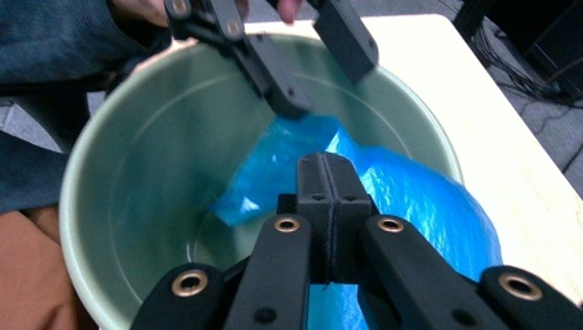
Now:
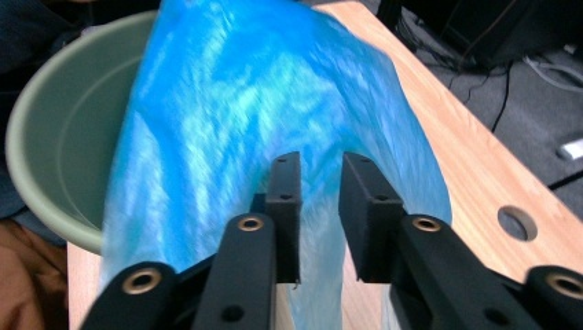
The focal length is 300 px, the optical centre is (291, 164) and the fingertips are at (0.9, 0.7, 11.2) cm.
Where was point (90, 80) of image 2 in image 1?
[160, 102]
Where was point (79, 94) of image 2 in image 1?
[146, 119]
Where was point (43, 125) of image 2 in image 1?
[103, 160]
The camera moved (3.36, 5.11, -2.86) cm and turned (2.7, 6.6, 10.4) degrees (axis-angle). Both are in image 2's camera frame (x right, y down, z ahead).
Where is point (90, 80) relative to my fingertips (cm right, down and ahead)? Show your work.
Same point in image 1: (160, 102)
Lens distortion: small
Without the rotation = (160, 102) rotated by (-2.7, -6.6, -10.4) degrees = (109, 142)
Disparity in y = 142 − 80 = 62 px
Pixels from centre = 142 − 164 = -22 px
Depth = (focal length × move down − pixels from centre × move ahead) ÷ disparity = (300 × 5.11 − (-22) × (-2.86)) ÷ 62 = (1533 − 62.92) ÷ 62 = 1470.08 ÷ 62 = 23.7 cm
Right of the camera ≈ -16.1 cm
Down from the camera ≈ -6.7 cm
Offset = (right, down, depth) − fingertips = (-16.1, -6.7, 23.7) − (0.9, 0.7, 11.2) = (-17.0, -7.4, 12.5) cm
Between the fingers? no
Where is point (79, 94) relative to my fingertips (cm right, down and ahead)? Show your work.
Same point in image 1: (146, 119)
Lens distortion: small
Without the rotation = (146, 119) rotated by (-2.7, -6.6, -10.4) degrees = (97, 163)
Disparity in y = 163 − 94 = 69 px
Pixels from centre = 163 − 164 = -1 px
Depth = (focal length × move down − pixels from centre × move ahead) ÷ disparity = (300 × 5.11 − (-1) × (-2.86)) ÷ 69 = (1533 − 2.86) ÷ 69 = 1530.14 ÷ 69 = 22.2 cm
Right of the camera ≈ -15.9 cm
Down from the camera ≈ -5.3 cm
Offset = (right, down, depth) − fingertips = (-15.9, -5.3, 22.2) − (0.9, 0.7, 11.2) = (-16.8, -6.0, 11.0) cm
Between the fingers? no
